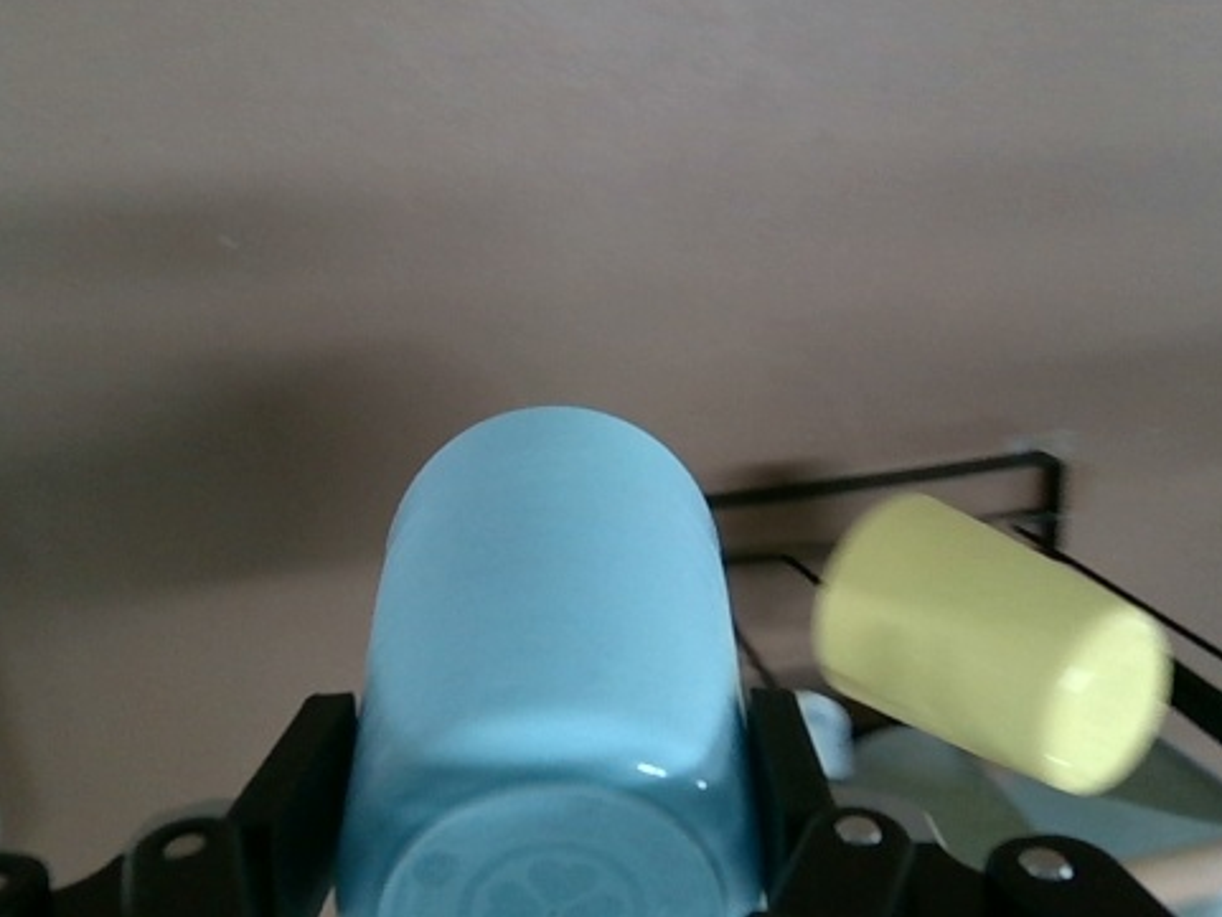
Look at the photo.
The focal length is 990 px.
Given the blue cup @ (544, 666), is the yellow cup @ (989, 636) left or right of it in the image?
right
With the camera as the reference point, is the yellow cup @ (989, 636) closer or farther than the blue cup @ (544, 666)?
farther
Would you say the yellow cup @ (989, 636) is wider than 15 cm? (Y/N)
N
